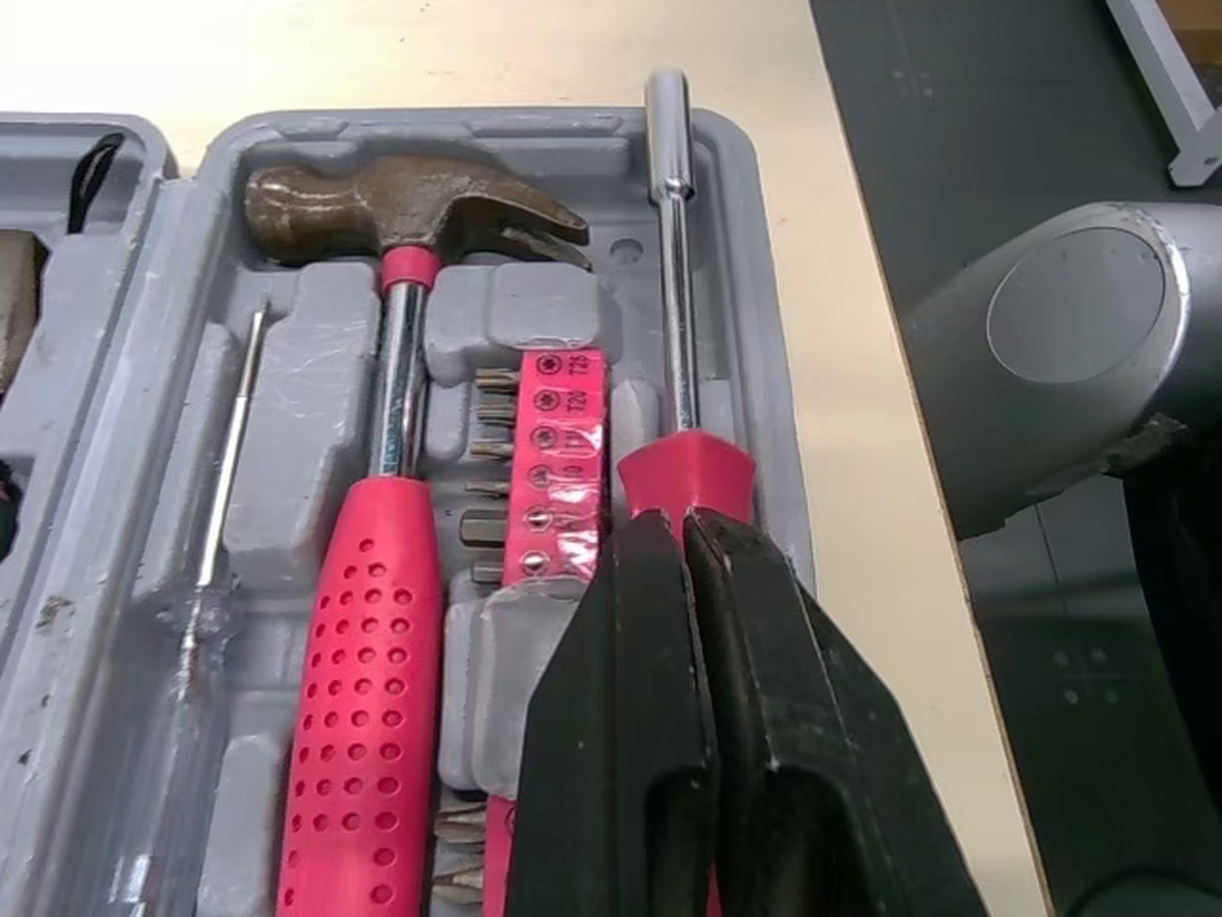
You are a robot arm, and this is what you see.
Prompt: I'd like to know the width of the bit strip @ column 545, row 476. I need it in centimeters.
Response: 1.7

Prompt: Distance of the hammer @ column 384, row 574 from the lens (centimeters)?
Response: 12.2

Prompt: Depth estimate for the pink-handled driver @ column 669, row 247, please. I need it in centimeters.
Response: 14.0

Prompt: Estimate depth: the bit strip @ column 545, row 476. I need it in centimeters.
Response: 13.2

